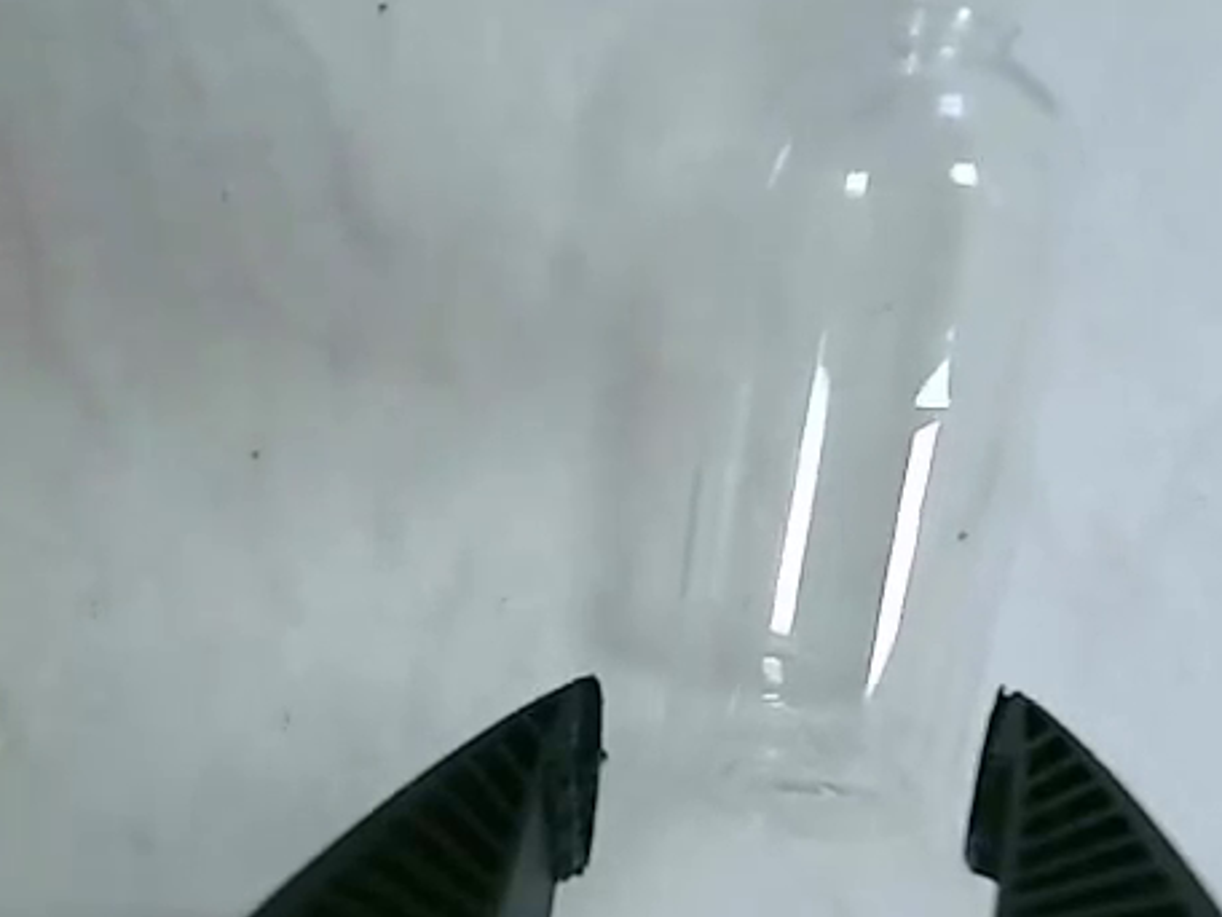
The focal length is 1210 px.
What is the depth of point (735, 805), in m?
0.203
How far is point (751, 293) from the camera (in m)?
0.176
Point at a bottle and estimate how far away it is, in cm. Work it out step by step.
Pixel: (813, 435)
Edge pixels: (767, 799), (865, 51)
Apparent size = √((865 − 767)² + (799 − 51)²) = 754 px
Actual size ≈ 11.4 cm
Depth = focal length × actual size ÷ apparent size = 1210 × 11.4 ÷ 754 = 18.3 cm
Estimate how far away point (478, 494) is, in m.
0.186
